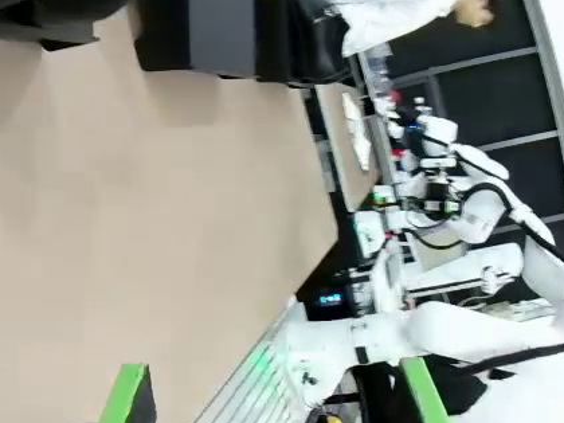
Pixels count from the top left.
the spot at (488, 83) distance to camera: 388 cm.
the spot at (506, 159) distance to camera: 391 cm.
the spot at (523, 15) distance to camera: 366 cm.
